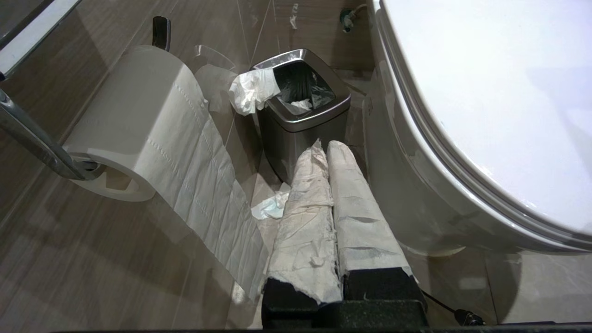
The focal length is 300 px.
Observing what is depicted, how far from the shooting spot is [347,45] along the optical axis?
1065 mm

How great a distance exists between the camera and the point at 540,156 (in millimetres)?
365

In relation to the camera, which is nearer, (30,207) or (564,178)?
(30,207)

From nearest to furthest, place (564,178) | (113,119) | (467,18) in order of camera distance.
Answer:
1. (113,119)
2. (564,178)
3. (467,18)

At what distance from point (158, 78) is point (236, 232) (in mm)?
237

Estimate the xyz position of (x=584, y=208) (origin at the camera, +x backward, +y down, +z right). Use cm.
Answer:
(-32.8, 4.2, 31.9)

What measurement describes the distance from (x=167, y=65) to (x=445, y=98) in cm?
36.4

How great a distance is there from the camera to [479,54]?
1.525 ft

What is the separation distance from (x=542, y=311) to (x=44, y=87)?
0.932m

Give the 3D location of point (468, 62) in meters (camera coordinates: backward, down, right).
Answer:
(-0.456, -0.165, 0.266)

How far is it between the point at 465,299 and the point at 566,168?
44.1 cm

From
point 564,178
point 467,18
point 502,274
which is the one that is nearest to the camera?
point 564,178

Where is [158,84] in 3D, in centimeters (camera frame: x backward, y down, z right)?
(-21.6, -6.2, -9.9)

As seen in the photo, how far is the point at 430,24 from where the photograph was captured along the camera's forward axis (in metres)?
0.508

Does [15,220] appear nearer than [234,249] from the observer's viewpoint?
Yes

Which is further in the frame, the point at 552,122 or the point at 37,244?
the point at 552,122

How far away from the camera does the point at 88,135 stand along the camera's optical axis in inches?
6.92

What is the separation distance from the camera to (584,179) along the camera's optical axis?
1.141ft

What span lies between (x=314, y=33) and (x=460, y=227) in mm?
834

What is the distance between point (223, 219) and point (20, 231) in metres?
0.175

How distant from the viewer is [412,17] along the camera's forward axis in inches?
20.53

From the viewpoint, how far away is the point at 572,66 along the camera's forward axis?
444mm

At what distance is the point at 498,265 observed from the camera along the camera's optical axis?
0.711 meters
